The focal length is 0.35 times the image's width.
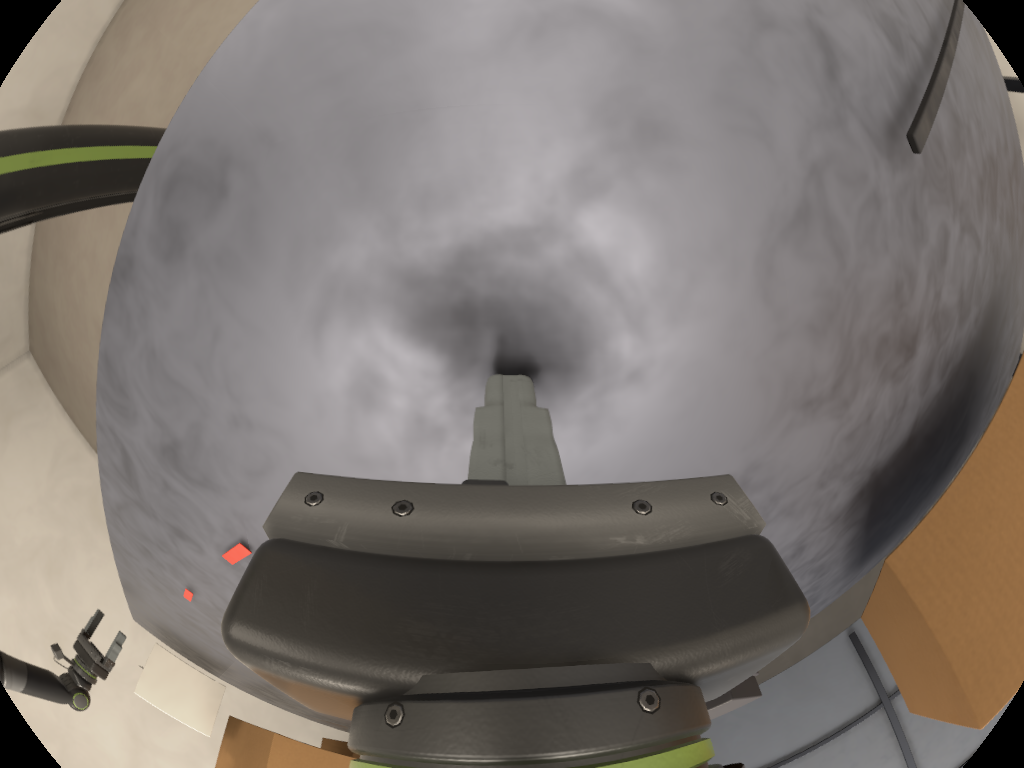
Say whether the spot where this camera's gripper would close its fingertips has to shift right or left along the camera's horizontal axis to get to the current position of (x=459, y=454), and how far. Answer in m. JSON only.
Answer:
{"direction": "left", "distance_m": 0.027}

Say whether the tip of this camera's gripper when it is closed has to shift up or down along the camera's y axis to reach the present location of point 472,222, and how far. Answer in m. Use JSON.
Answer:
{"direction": "up", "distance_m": 0.071}

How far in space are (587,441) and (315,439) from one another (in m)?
0.152

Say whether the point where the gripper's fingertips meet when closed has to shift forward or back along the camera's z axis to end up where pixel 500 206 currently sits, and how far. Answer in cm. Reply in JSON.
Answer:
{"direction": "back", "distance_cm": 3.1}

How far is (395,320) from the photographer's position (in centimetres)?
15.2

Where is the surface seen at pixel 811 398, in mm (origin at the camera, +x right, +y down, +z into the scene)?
(203, 10, 182)

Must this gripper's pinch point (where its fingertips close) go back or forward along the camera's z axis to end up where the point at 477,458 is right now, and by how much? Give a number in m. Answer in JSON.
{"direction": "back", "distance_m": 0.060}

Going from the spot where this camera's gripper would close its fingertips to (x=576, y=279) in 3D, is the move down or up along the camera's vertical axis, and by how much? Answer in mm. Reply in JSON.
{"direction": "up", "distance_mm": 50}

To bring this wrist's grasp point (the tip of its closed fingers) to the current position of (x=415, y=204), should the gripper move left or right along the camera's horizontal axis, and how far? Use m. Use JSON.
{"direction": "left", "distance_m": 0.038}

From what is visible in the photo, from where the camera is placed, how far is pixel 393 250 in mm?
138

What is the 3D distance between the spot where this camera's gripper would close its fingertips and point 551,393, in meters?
0.022

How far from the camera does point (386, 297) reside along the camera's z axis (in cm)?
14.7

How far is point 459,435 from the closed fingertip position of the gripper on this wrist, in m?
0.038

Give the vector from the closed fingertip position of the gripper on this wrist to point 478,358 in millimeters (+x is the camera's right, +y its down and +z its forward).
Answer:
(-14, -16, -2)

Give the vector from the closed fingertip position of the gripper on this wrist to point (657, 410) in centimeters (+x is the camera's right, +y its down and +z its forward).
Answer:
(7.9, 0.9, 1.5)

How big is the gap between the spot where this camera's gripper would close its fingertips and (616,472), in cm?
8.4

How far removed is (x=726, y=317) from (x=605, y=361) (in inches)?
2.71

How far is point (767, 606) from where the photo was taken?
0.142ft

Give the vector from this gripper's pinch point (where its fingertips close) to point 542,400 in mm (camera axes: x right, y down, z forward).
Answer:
(16, 3, 9)

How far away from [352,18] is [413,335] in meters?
0.158
